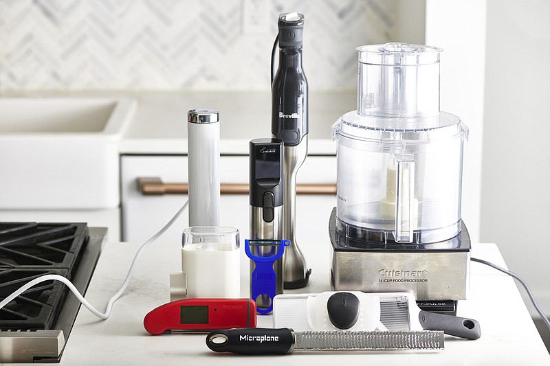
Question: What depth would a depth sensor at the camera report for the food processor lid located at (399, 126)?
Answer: I'd estimate 161 cm.

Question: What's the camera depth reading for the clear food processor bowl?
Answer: Roughly 160 cm from the viewpoint.

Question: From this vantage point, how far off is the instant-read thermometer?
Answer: The depth is 152 cm.

